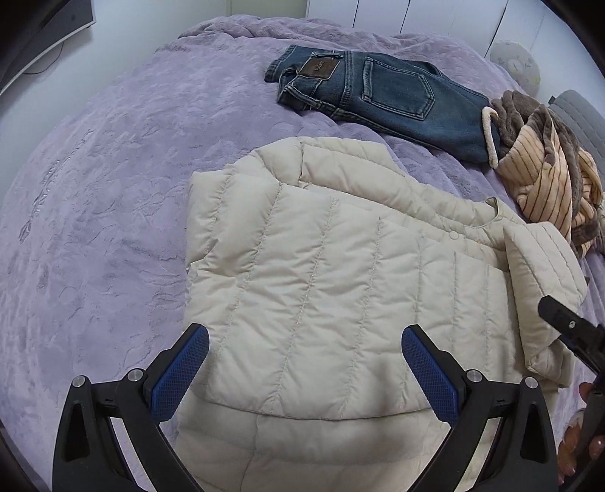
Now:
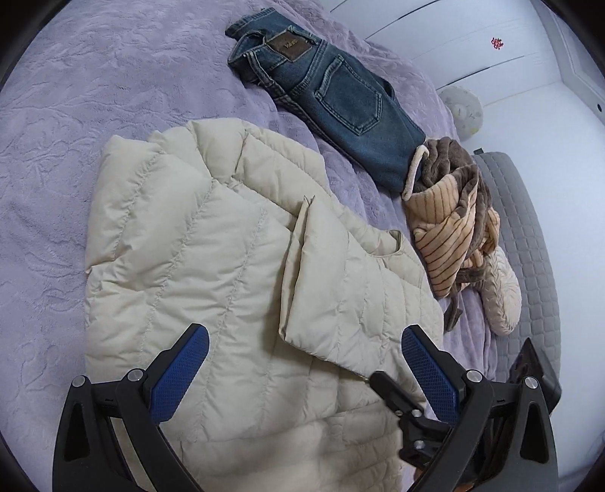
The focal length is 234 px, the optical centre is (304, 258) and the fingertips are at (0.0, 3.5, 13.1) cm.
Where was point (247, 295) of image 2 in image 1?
[328, 270]
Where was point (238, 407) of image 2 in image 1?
[319, 380]
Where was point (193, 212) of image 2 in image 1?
[267, 209]
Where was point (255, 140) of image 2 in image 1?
[312, 147]
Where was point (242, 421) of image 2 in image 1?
[323, 397]
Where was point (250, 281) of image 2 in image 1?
[329, 257]
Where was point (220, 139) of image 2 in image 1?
[280, 154]
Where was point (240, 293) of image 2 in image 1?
[321, 269]
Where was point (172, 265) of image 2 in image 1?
[256, 252]
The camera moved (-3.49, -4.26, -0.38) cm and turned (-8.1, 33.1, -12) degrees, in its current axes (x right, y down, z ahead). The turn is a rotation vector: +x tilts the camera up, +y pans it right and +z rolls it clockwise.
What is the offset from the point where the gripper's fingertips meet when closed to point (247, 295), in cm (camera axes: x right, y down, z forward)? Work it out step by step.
Match in image 1: (328, 270)
Lens distortion: small
Corrected for the turn = (328, 270) rotated by (8.1, -33.1, 12) degrees = (185, 225)
Disparity in y = 225 − 295 = -70 px
Pixels from centre = 225 − 258 = -33 px
Depth = (focal length × move down − pixels from centre × move ahead) ÷ disparity = (234 × (-4.26) − (-33) × (-0.38)) ÷ (-70) = (-996.84 − 12.54) ÷ (-70) = -1009.38 ÷ (-70) = 14.4 cm
Right of the camera = (x − centre x) × depth ÷ focal length = (247 − 304) × 14.4 ÷ 234 = -3.5 cm
Down from the camera = (y − centre y) × depth ÷ focal length = (295 − 258) × 14.4 ÷ 234 = 2.3 cm
Offset = (right, down, depth) − fingertips = (-3.5, 2.3, 14.4) − (0.0, 3.5, 13.1) = (-3.5, -1.2, 1.3) cm
Between the fingers? no
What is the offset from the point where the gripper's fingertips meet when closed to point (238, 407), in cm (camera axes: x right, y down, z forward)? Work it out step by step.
Match in image 1: (319, 380)
Lens distortion: too large to triangulate
Estimated depth ≈ 11.9 cm
Right of the camera ≈ -4.1 cm
Down from the camera ≈ 9.2 cm
Offset = (right, down, depth) − fingertips = (-4.1, 9.2, 11.9) − (0.0, 3.5, 13.1) = (-4.1, 5.7, -1.2) cm
Between the fingers? no
